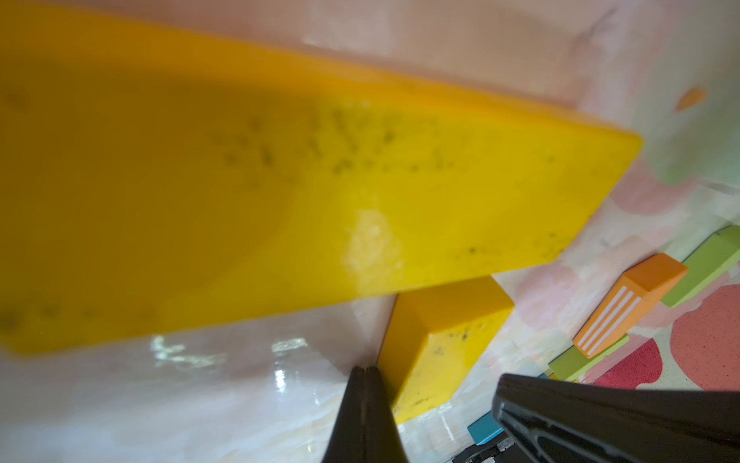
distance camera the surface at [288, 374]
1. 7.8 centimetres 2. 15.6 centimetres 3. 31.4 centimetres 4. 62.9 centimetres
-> 1
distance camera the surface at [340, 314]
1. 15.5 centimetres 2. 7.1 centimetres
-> 2
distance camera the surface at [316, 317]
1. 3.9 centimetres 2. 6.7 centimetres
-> 2
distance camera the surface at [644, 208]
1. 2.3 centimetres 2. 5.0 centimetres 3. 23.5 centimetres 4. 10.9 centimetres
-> 4
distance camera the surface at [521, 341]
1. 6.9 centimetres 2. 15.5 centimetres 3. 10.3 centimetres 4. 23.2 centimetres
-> 2
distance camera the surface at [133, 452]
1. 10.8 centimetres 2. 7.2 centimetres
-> 2
